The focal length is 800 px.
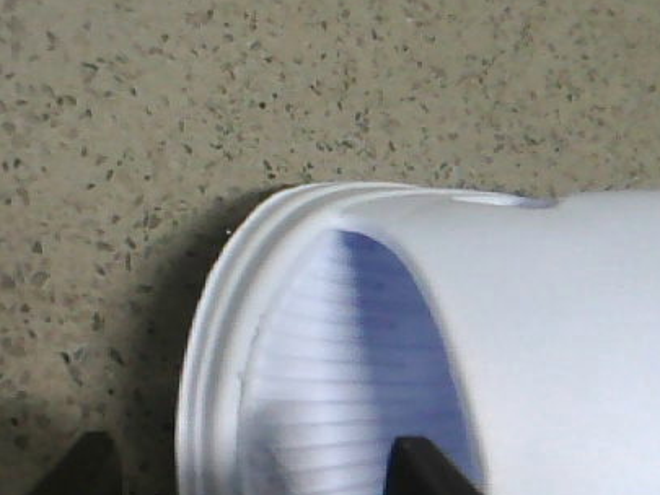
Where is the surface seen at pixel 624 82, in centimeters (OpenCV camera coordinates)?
(10.2, -5.8, 29.4)

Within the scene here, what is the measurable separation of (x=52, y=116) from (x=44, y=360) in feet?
0.161

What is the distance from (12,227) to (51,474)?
0.067m

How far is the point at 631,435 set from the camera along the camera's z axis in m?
0.161

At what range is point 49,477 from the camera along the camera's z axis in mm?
92

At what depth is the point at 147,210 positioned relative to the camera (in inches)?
6.46

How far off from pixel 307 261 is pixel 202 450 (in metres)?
0.044

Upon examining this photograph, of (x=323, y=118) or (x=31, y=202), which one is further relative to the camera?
(x=323, y=118)

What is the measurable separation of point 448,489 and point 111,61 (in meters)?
0.116

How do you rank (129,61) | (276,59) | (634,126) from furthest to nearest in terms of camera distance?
1. (634,126)
2. (276,59)
3. (129,61)

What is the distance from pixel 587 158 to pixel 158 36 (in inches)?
5.94

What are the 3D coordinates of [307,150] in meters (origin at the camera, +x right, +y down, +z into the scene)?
(-0.006, -0.024, 0.196)

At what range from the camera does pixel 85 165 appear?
158 mm

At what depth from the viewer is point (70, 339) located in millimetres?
147

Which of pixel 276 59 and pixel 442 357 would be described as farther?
pixel 276 59

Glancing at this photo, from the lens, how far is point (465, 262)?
0.161 meters

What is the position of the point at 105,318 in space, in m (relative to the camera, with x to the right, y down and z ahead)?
(-0.043, 0.014, 0.152)

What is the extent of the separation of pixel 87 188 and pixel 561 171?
6.14 inches

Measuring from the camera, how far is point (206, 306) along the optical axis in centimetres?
14.0

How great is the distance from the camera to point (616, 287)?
17.3 cm

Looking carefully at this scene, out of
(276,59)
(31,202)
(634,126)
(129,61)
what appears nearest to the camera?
(31,202)

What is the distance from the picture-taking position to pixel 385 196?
0.174m
